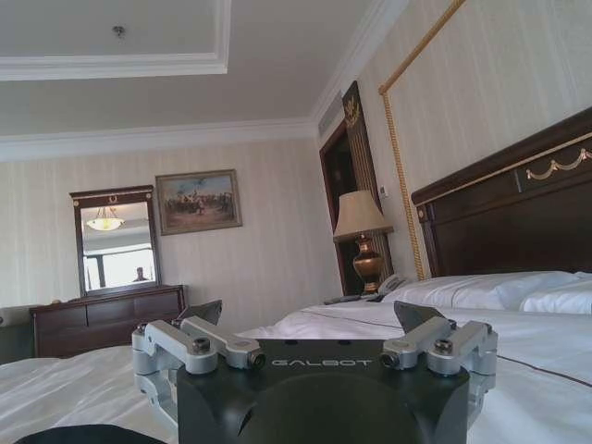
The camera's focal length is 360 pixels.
Q: Which sits closer to the camera, the spot at pixel <549, 370> or the spot at pixel <390, 56>, in this frame?
A: spot at pixel <549, 370>
Q: So how far is the spot at pixel <297, 110> from the spot at pixel <266, 57> in m? A rough figure will do. Just the number.
A: 1.0
Q: Quick one: depth of the spot at pixel <255, 94> in m? A rough figure will do. Just the number.
A: 3.3
Q: Looking at this photo, what's the depth of the spot at pixel <297, 110> in m? A rough figure will do. Just the number.
A: 3.8
Q: For this image, is the spot at pixel <266, 57> less than 2 metres away from the camera? Answer yes or no.
A: No
Q: what is distance of the spot at pixel <289, 38> to the camera
(in m) A rough figure will do. Just the number.
A: 2.6
Q: If I'm looking through this camera, how far away is the spot at pixel <275, 26> in m? A rough figure will do. Just the number.
A: 2.5
Q: Measure the straight-line distance from the spot at pixel <255, 94> to the spot at pixel <275, 26>. (in m) A rough figure will do. Just the number.
A: 0.9
